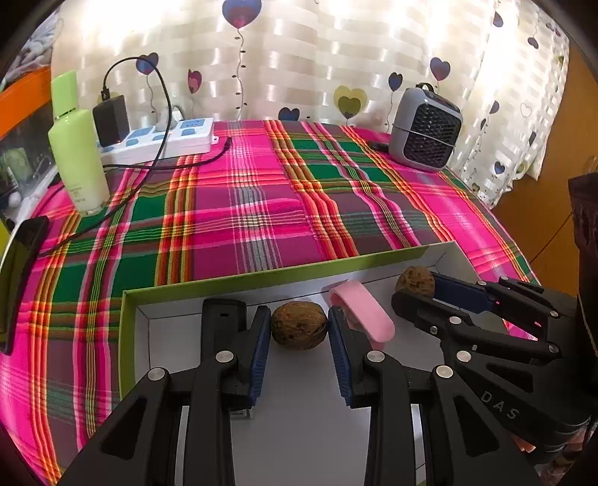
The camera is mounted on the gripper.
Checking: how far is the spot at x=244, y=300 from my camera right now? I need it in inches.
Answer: 5.2
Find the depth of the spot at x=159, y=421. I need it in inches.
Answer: 1.8
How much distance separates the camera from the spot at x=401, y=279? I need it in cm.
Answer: 14.3
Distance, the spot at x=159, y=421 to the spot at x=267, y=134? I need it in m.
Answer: 0.353
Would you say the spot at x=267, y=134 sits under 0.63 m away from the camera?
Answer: yes
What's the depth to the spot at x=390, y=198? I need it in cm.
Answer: 25.0
